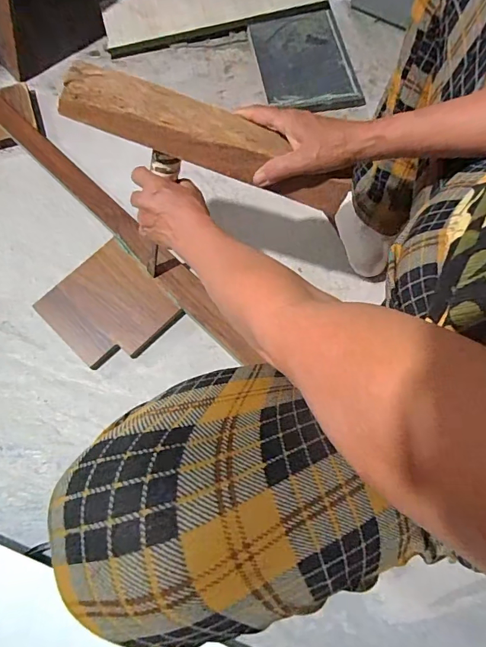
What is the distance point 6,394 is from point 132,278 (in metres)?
0.25

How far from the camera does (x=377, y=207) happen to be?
58.6cm

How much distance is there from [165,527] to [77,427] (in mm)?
468

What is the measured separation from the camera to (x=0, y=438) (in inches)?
22.21

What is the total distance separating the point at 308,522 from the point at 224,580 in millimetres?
49

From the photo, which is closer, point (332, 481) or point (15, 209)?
point (332, 481)

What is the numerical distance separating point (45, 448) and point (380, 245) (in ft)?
1.82

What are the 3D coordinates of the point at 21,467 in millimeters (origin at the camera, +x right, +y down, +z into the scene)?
(-302, 198, 553)

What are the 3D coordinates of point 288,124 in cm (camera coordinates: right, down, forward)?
(4.5, -20.2, 43.5)

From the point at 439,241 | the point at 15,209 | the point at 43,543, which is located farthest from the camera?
the point at 15,209

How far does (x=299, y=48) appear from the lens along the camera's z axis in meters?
0.84

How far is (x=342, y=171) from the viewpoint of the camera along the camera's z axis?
44.4 cm

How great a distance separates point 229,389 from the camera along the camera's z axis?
0.815 ft

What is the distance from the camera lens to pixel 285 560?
7.46 inches

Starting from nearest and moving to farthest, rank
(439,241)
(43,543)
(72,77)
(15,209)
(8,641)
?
(439,241)
(72,77)
(8,641)
(43,543)
(15,209)

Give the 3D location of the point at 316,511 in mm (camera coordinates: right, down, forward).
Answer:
(34, 90, 202)

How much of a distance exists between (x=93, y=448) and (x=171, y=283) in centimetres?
46.7

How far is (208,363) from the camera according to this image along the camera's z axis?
631 mm

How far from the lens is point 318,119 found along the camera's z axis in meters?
0.43

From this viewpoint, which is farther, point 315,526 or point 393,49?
point 393,49

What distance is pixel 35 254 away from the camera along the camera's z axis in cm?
66.5

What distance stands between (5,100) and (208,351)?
0.59 m

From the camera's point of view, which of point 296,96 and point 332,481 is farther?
point 296,96
